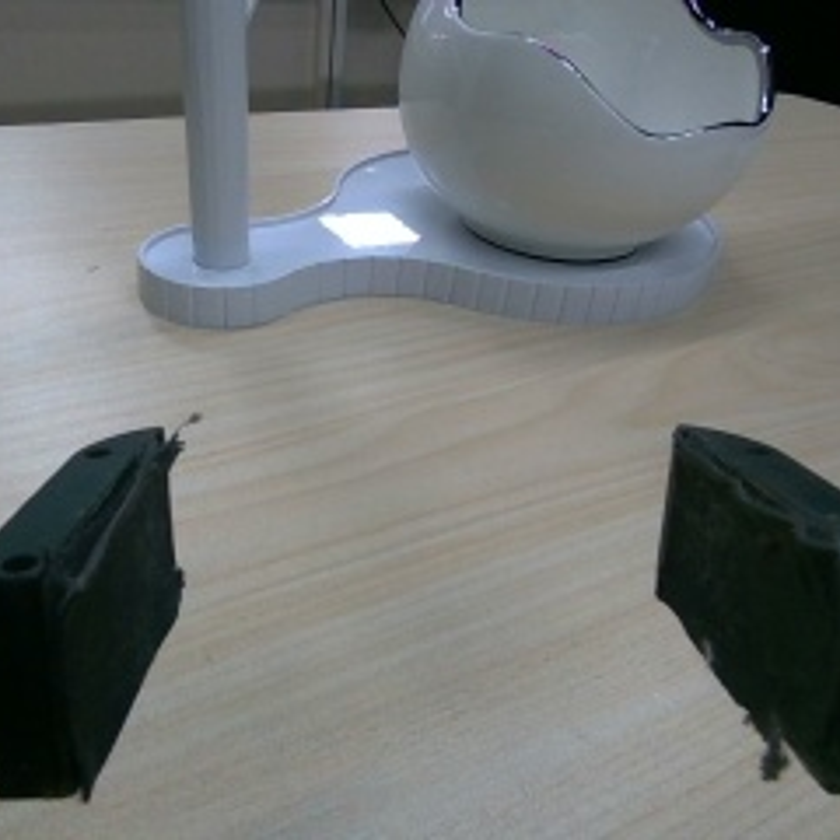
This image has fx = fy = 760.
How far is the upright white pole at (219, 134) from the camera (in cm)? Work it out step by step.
Physical span ~ 1.9 cm
Edge pixels: (187, 134), (246, 134)
Span in the image = 246 - 187 = 59 px
Distance from the camera = focal length * physical span / span in the image = 760 * 1.9 / 59 = 24.5 cm
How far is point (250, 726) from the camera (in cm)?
14.0
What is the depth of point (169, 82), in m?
1.488
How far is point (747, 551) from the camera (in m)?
0.078
